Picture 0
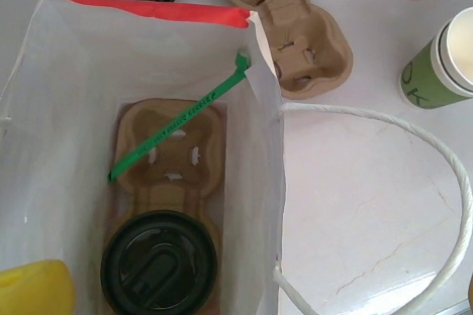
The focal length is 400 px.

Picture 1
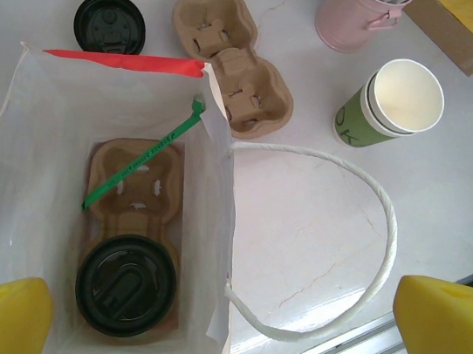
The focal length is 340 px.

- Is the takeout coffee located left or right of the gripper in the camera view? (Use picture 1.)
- left
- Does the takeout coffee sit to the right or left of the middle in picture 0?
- left
